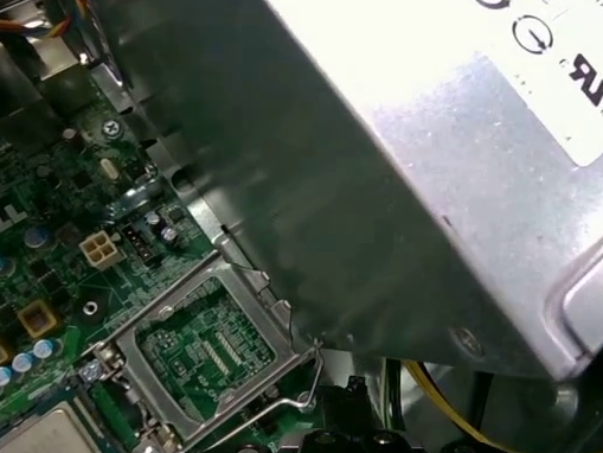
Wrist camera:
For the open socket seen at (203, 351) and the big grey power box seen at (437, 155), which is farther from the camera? When the open socket seen at (203, 351) and the big grey power box seen at (437, 155) are compared by camera distance, the farther is the open socket.
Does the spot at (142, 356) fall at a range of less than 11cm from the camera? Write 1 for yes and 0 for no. 0
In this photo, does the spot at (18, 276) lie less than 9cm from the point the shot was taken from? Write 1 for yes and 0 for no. 0
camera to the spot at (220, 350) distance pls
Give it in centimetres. In this image, the depth of the spot at (220, 350) is roughly 18.0cm.
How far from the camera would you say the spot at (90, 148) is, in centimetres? From where the picture was taken, the spot at (90, 148) is about 19.0cm away.
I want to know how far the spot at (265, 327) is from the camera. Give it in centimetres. By my estimate, the spot at (265, 327) is 18.4cm from the camera.
